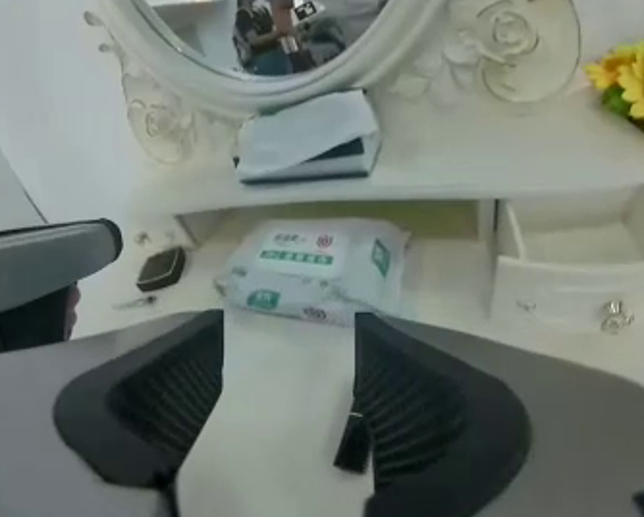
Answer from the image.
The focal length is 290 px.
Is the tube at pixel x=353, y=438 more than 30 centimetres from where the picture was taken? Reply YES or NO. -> NO
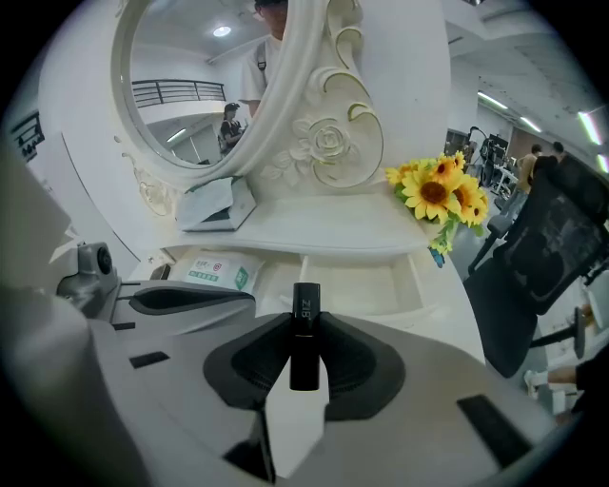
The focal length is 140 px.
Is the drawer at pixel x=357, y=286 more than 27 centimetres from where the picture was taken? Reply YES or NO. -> NO
